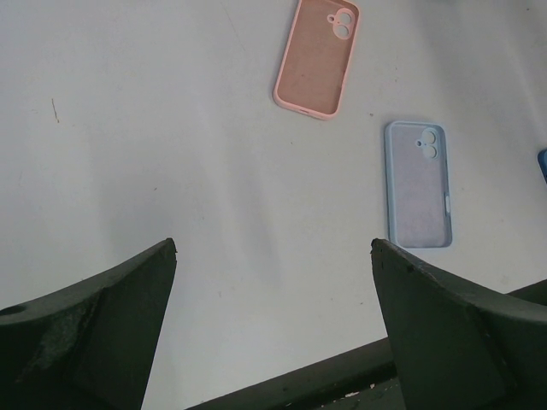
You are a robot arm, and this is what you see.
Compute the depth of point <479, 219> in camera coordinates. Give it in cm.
Maybe 40.4 centimeters.
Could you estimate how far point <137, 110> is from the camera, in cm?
34.1 centimeters or so.
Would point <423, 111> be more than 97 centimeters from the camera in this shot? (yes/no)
No.
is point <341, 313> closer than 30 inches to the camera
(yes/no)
Yes.
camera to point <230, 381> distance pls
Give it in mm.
I'd estimate 329 millimeters.
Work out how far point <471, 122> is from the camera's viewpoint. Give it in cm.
About 41.8 centimeters from the camera.
